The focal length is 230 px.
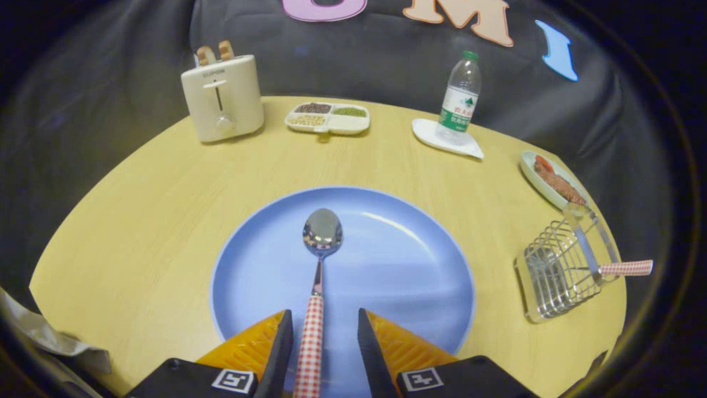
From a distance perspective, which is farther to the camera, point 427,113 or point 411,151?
point 427,113

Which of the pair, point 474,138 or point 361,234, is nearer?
point 361,234

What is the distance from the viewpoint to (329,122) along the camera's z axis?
1.366 feet

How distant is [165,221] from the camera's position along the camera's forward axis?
222mm

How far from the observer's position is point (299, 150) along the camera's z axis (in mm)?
359

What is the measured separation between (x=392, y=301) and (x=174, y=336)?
20.2 centimetres

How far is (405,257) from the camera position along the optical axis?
21.2 cm

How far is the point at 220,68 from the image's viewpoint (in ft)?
0.883

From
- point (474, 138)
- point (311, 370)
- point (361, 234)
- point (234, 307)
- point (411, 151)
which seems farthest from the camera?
point (474, 138)

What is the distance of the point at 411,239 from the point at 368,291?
0.077 metres

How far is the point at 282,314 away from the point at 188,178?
0.290 meters

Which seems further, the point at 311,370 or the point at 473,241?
the point at 473,241

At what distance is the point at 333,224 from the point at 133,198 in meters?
0.326

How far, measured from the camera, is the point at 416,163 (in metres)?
0.361

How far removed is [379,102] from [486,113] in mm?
328

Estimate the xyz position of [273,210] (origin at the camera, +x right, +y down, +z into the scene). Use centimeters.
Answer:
(-7.7, 1.2, 21.6)

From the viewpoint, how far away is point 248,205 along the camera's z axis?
258 millimetres

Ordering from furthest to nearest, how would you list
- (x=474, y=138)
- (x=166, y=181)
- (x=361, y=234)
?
(x=474, y=138) → (x=166, y=181) → (x=361, y=234)

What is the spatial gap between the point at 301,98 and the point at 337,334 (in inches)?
24.15

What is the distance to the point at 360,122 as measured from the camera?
1.387 ft

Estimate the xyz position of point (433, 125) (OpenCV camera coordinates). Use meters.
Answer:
(0.181, -0.192, 0.483)

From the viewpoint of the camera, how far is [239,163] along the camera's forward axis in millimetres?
322

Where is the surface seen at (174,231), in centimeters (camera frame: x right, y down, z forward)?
(-20.7, 3.9, 21.3)
